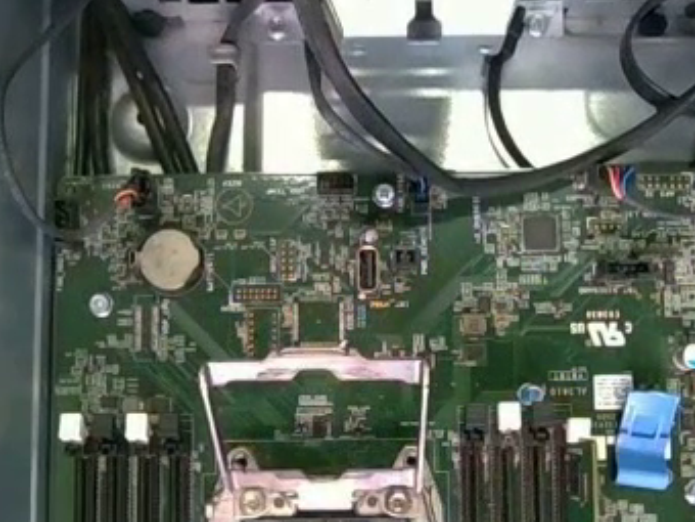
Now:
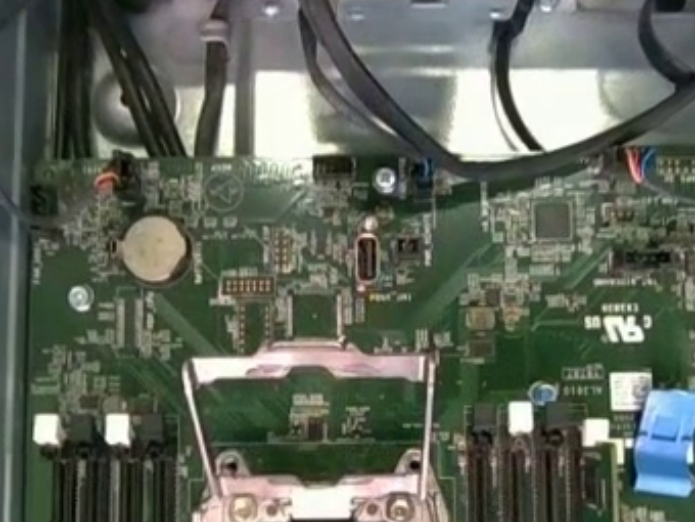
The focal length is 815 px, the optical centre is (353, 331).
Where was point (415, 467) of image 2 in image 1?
[412, 462]
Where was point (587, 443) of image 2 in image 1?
[571, 440]
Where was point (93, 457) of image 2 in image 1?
[113, 453]
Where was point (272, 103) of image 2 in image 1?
[279, 121]
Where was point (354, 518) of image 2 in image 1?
[355, 510]
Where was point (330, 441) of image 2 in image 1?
[333, 438]
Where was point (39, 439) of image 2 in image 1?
[64, 436]
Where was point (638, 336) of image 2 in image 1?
[620, 341]
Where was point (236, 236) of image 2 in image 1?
[245, 247]
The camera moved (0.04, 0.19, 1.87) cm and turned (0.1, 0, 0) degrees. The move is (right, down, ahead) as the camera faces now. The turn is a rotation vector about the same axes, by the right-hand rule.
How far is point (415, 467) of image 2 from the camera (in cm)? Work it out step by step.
Same point in image 1: (412, 462)
Lens distortion: small
With the camera's turn undone = (412, 462) rotated by (-0.1, 0, 0) degrees = (412, 463)
Shift in y = 463 − 467 = -4 px, too small to triangulate
Depth ≈ 24.6 cm
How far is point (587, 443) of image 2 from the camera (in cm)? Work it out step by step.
Same point in image 1: (571, 440)
Lens distortion: small
With the camera's turn undone = (571, 440) rotated by (-0.1, 0, 0) degrees = (571, 441)
Shift in x = 571 − 587 = -16 px
Pixels from centre = 571 − 353 = 218 px
Depth = (focal length × move right − pixels from centre × move ahead) / shift = (815 × 0.04 − 218 × 1.87) / (-16) = (32.6 − 407.66) / (-16) = -375.06 / (-16) = 23.4 cm
